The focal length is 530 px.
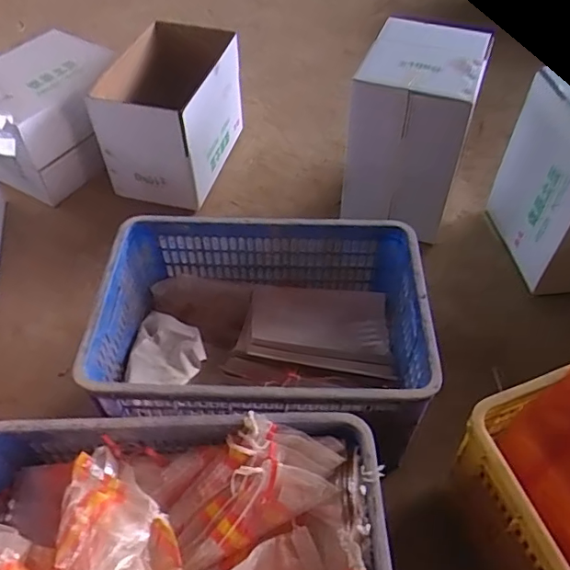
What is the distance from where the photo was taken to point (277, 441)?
2.288 ft

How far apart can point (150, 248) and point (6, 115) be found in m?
0.513

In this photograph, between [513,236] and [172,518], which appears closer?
[172,518]

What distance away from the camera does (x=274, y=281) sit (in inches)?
41.86

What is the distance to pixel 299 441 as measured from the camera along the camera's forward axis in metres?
0.697

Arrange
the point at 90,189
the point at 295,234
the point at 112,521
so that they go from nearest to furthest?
the point at 112,521 → the point at 295,234 → the point at 90,189

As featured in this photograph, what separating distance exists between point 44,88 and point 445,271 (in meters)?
1.072

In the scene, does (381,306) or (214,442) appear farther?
(381,306)

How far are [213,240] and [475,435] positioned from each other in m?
0.550

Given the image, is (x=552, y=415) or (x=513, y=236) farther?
(x=513, y=236)

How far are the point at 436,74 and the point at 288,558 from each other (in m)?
1.038

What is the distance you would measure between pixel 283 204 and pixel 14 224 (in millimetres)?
696

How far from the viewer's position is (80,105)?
1.249 m

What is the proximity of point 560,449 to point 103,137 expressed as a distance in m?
1.132

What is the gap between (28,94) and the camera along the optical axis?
124.7 cm

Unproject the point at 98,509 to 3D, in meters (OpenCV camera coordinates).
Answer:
(-0.220, 0.265, 0.629)

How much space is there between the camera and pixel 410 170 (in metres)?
1.228

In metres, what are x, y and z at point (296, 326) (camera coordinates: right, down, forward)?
(0.022, 0.082, 1.040)

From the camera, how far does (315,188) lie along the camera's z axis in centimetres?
144.9

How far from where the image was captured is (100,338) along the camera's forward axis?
82.6 cm

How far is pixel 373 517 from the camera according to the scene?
629 millimetres

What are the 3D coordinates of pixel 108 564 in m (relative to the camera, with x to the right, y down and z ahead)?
(-0.196, 0.311, 0.593)

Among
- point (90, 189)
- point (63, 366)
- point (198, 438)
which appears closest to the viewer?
point (198, 438)
